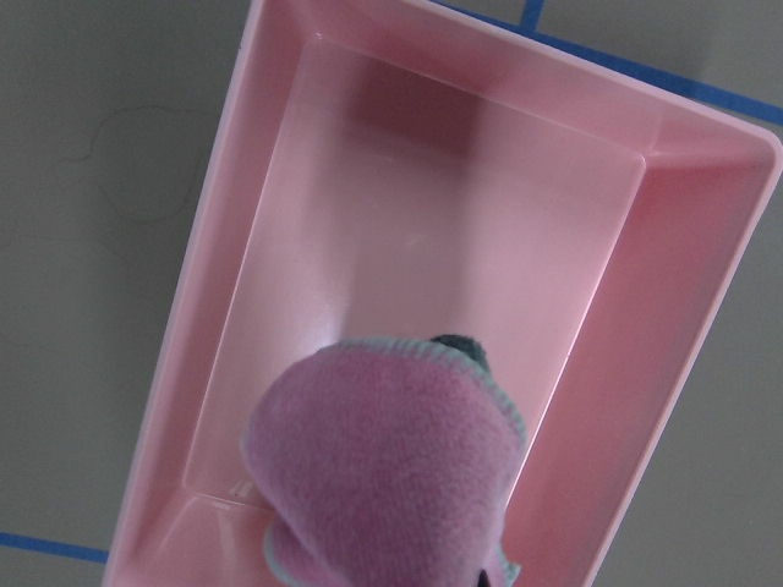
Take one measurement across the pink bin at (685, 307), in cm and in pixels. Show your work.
Real size ≈ 24.4 cm
Opposite edges: (182, 272), (675, 399)
Size in the image = √((675 - 182)² + (399 - 272)²) = 509 px
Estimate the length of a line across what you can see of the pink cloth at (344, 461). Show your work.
Real size ≈ 9.3 cm
Opposite edges: (246, 461), (523, 461)
Size in the image = 523 - 246 = 277 px
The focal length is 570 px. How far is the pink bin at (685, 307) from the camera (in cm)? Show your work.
Distance = focal length · real size / size in the image = 570 · 24.4 / 509 = 27.3 cm
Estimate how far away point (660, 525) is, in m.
0.416
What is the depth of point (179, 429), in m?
0.330
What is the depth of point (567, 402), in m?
0.371
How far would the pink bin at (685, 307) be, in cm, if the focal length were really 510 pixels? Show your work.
Distance = focal length · real size / size in the image = 510 · 24.4 / 509 = 24.4 cm
